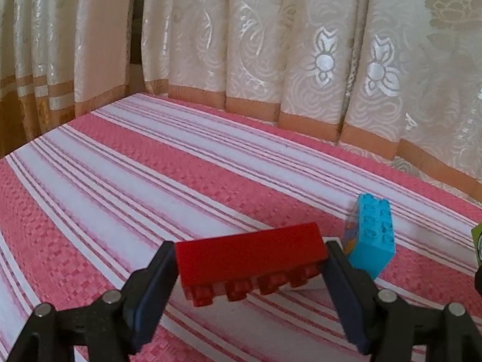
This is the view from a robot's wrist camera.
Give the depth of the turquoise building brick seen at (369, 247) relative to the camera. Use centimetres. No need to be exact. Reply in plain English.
The turquoise building brick seen at (369, 247) has a depth from the camera of 16 centimetres.

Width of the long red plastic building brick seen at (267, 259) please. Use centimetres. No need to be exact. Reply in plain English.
A grasp on the long red plastic building brick seen at (267, 259) requires a jaw opening of about 2 centimetres.

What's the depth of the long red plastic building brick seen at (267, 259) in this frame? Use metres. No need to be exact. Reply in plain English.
The estimated depth of the long red plastic building brick seen at (267, 259) from the camera is 0.10 metres.

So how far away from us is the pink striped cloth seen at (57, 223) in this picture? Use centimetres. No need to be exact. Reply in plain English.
The pink striped cloth seen at (57, 223) appears at a camera distance of 18 centimetres.

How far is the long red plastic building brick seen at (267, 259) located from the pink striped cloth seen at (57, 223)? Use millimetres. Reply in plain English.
Straight-line distance, the long red plastic building brick seen at (267, 259) to the pink striped cloth seen at (57, 223): 195 millimetres.

